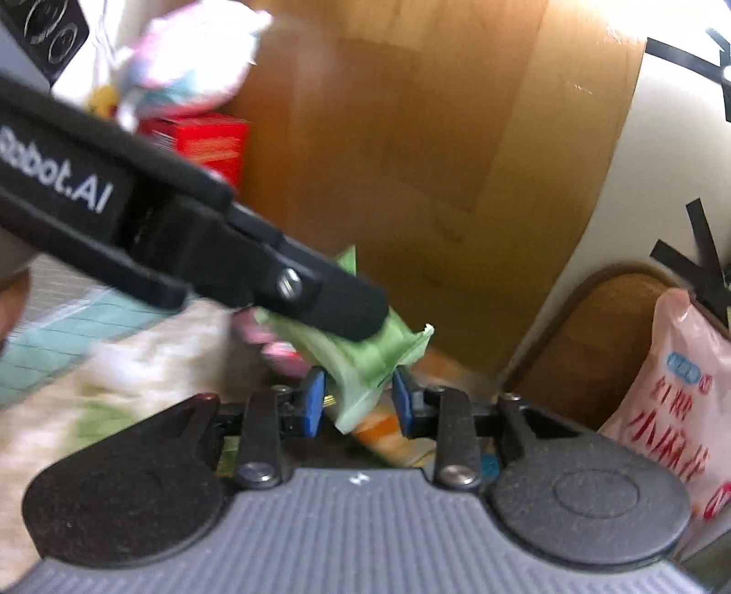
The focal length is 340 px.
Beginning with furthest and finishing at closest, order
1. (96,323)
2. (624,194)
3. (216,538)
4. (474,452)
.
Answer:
(96,323), (624,194), (474,452), (216,538)

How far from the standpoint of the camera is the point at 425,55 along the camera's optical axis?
8.38 inches

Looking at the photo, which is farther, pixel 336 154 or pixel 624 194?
pixel 336 154

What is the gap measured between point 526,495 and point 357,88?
29.4 centimetres

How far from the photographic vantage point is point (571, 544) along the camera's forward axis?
0.105 feet

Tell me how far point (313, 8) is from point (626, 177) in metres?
0.307

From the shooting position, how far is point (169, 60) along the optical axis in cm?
19.9

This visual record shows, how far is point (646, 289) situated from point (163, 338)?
16.49 inches

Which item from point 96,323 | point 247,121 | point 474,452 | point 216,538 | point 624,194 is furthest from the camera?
point 247,121

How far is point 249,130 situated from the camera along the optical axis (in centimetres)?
32.1

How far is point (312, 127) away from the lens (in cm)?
28.6

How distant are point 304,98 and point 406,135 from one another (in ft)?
0.361

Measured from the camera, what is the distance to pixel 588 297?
8.89 inches

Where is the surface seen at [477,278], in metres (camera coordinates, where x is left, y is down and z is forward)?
(-0.097, -0.011, 0.263)

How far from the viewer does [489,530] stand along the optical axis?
0.040 m

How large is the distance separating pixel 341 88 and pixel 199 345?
0.264 metres

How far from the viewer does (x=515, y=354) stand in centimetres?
26.9

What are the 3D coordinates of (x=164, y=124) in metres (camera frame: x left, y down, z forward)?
(0.177, -0.154, 0.248)

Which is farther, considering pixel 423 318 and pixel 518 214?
pixel 423 318

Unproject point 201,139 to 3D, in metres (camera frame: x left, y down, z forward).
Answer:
(0.147, -0.143, 0.274)

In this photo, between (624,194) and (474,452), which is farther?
(624,194)

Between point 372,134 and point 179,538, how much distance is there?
0.283 meters

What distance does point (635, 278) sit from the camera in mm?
200
